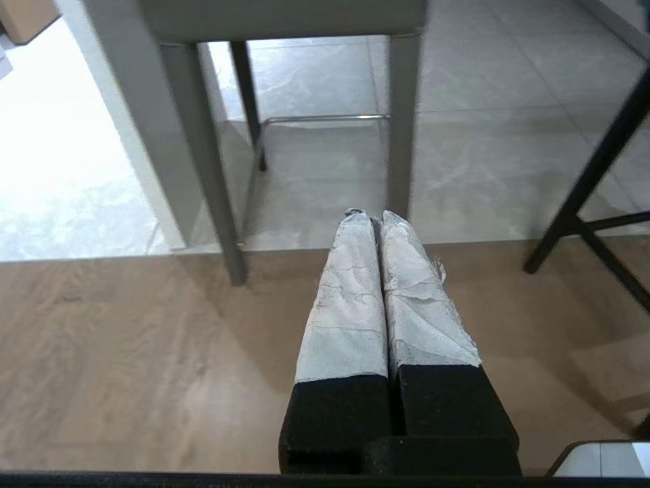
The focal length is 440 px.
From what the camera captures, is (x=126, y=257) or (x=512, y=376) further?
(x=126, y=257)

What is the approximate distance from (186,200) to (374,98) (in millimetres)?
798

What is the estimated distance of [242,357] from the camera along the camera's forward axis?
85.3cm

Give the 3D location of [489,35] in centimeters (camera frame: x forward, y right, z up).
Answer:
(182.2, 68.7, 86.7)

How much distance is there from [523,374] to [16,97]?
1.969 meters

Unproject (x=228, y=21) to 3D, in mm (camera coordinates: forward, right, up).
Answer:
(577, -125, 289)

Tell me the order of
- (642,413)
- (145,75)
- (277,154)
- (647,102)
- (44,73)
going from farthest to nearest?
(44,73) → (277,154) → (145,75) → (642,413) → (647,102)

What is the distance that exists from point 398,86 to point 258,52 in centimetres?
142.0

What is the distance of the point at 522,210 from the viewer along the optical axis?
1085mm

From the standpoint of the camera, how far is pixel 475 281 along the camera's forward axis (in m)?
0.946

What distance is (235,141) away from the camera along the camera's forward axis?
1.385 metres

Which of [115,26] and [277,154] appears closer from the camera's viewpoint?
[115,26]

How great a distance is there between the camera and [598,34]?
5.799 feet

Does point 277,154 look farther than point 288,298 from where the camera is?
Yes

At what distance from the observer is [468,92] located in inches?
59.56

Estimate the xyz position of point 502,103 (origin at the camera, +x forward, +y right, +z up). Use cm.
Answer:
(144.7, 58.7, 46.5)

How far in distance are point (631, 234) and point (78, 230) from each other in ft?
4.436

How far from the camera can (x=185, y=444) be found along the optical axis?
74.8cm

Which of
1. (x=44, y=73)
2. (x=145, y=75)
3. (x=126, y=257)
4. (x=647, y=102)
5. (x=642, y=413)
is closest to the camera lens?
(x=647, y=102)

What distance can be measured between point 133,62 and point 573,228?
2.868 ft

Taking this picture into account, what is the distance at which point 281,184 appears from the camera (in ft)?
3.995

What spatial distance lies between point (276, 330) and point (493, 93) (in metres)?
1.135

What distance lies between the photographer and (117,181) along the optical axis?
1282 mm
